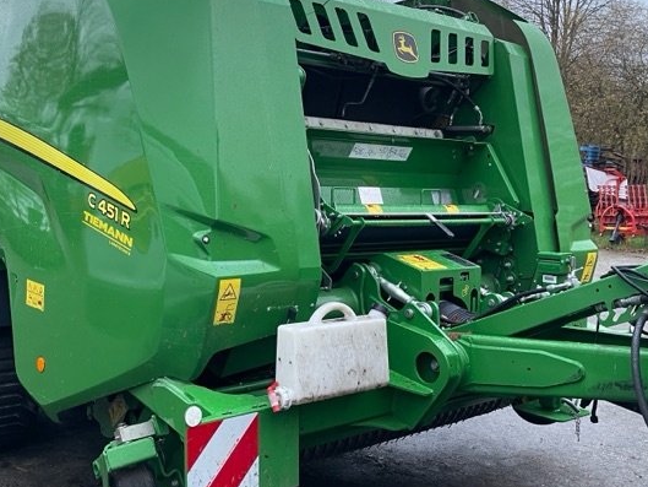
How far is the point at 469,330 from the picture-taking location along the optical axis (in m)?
2.83

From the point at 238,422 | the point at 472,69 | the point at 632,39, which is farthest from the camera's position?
the point at 632,39

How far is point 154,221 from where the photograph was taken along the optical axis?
243cm

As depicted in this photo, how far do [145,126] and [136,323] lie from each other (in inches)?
26.0

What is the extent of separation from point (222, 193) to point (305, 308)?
524 mm

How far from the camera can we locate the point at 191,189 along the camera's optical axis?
245cm

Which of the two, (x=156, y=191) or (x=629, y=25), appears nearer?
(x=156, y=191)

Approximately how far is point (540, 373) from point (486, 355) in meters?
0.18

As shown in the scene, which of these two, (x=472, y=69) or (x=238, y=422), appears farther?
(x=472, y=69)

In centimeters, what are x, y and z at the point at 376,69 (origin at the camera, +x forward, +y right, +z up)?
(360, 25, 83)

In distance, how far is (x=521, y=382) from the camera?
252 cm

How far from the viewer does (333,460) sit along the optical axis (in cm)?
409

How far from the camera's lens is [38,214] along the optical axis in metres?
2.93

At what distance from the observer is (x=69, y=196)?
2.77 meters

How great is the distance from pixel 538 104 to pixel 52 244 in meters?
2.56

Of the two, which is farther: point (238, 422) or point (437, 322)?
point (437, 322)

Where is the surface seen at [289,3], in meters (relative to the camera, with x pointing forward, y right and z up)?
(2.93, -0.13, 0.94)

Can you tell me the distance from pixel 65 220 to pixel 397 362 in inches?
52.6

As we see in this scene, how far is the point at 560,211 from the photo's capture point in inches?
156

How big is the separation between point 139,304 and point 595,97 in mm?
22030

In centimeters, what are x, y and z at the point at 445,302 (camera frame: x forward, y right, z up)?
(331, 52, -25)

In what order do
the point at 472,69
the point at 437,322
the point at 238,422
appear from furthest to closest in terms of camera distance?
the point at 472,69 → the point at 437,322 → the point at 238,422

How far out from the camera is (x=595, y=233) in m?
18.3
